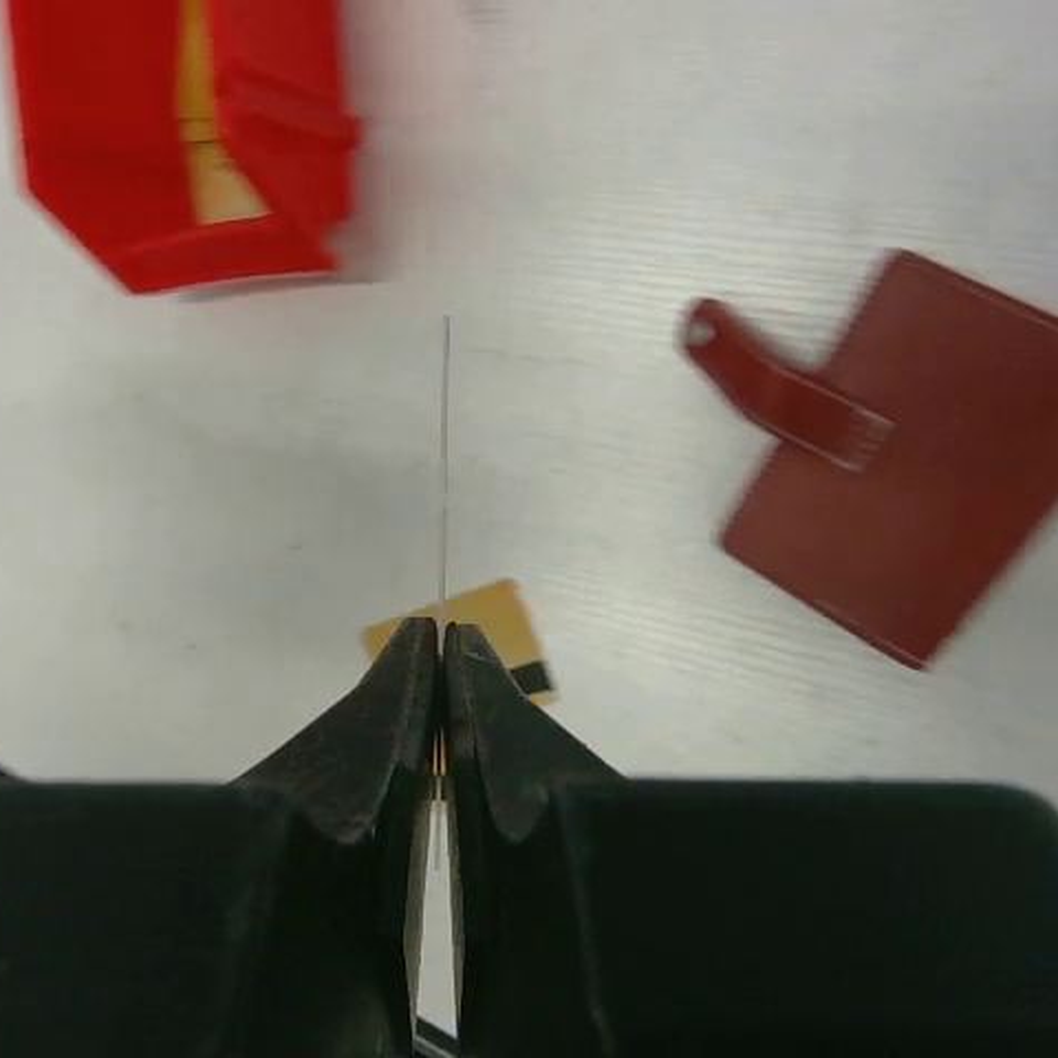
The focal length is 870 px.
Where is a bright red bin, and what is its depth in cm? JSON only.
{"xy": [188, 131], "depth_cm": 39.4}
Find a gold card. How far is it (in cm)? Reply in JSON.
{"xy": [497, 607], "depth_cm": 35.4}
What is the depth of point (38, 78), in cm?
34.3
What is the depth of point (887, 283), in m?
0.243
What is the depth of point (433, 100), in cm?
33.2
